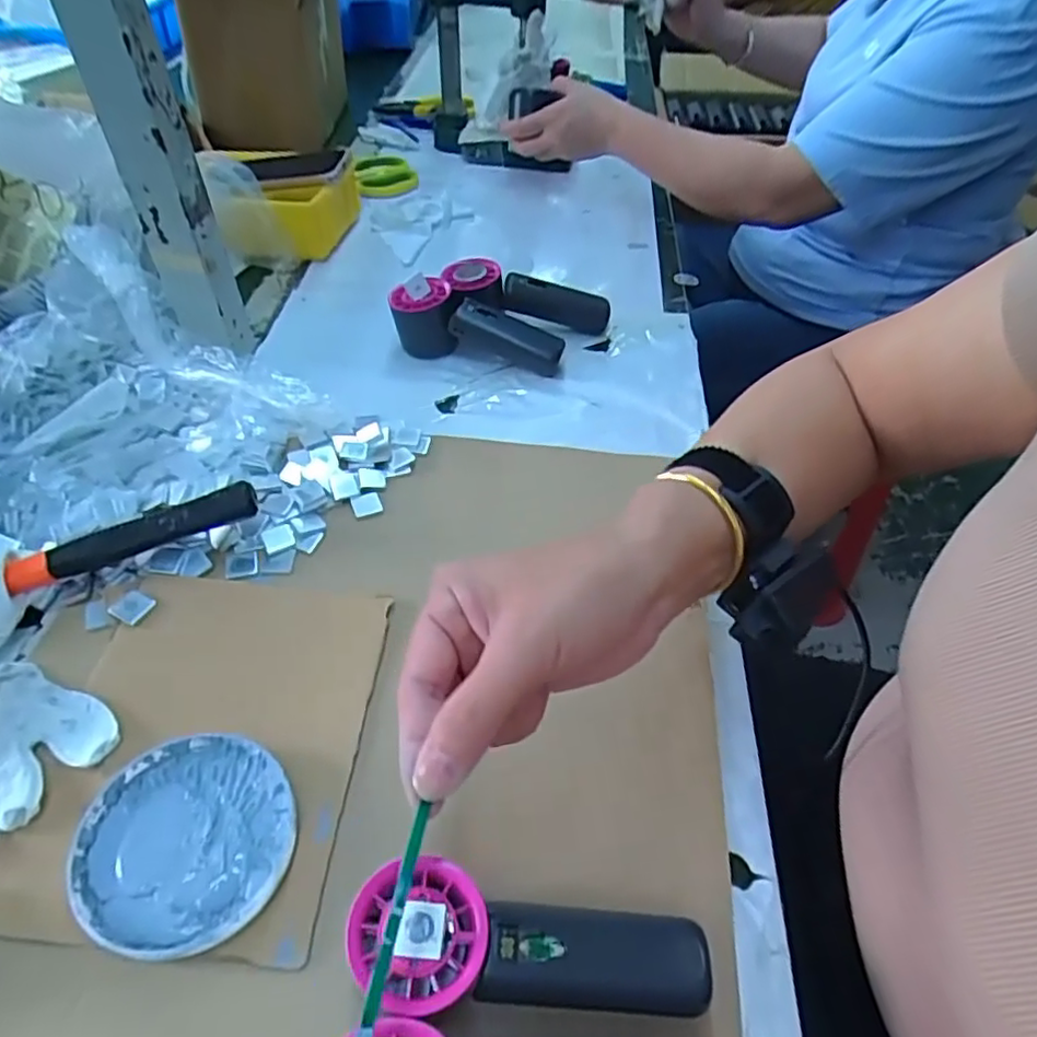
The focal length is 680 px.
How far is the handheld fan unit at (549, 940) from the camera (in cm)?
30.2
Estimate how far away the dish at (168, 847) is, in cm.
33.8
